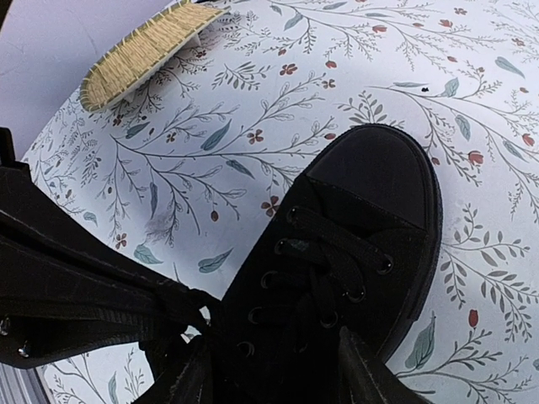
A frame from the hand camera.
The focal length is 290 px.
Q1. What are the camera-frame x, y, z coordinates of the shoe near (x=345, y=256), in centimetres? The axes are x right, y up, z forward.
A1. 3.1, -2.3, 11.3

